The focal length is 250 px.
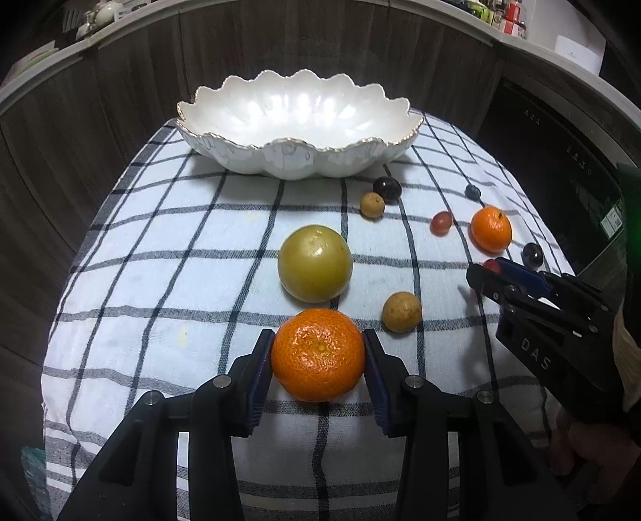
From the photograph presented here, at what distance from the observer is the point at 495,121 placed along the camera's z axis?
52.4 centimetres

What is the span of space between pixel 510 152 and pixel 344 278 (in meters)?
0.759

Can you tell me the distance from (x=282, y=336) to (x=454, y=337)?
128mm

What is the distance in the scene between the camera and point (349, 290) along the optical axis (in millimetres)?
171

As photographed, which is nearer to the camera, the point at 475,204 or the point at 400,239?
the point at 400,239

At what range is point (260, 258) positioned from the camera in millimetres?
181

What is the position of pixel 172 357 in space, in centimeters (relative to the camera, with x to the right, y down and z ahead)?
(-9.4, 5.5, 13.3)

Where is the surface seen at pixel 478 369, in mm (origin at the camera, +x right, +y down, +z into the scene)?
(116, 69, 140)

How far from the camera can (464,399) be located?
0.204ft

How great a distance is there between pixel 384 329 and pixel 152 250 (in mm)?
195

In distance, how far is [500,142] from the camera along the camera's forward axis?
1.749ft

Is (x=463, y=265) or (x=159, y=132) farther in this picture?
(x=159, y=132)

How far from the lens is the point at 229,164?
0.188m

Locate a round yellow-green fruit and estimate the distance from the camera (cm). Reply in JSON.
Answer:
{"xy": [315, 263], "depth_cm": 13.7}

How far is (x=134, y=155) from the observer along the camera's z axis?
71.5 centimetres

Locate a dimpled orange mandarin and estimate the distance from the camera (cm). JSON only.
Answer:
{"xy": [319, 355], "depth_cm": 9.2}

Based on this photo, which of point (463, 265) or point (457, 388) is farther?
point (463, 265)

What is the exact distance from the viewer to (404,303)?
0.144 metres

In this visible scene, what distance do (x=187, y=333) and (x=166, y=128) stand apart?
0.351 metres
